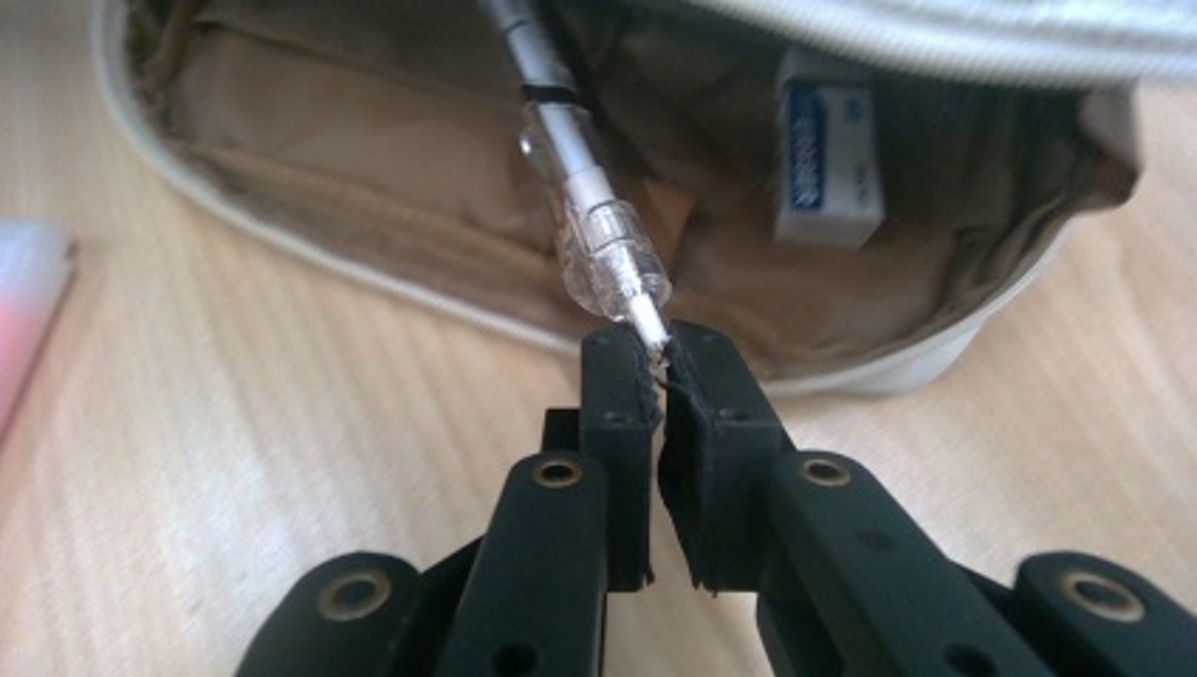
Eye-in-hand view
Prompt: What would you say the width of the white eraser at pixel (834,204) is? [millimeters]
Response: 17

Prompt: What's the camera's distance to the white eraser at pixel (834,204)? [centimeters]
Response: 11

